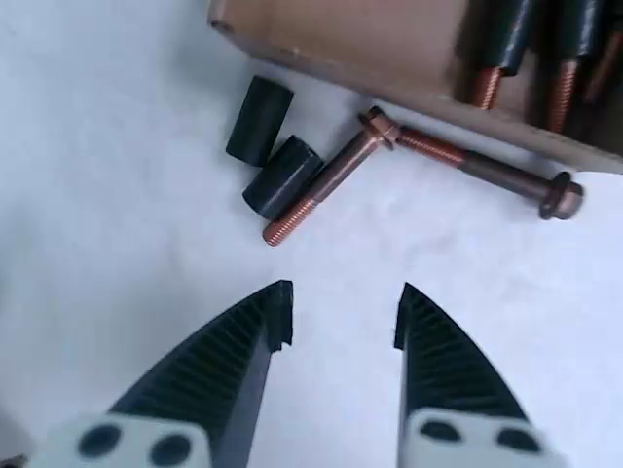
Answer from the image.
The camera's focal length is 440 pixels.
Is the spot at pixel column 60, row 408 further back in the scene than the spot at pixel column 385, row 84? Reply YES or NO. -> YES.
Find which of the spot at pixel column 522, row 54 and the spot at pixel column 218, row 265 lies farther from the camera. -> spot at pixel column 218, row 265
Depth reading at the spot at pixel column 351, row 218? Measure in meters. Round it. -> 0.20
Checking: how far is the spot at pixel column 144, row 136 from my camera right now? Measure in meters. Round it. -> 0.20
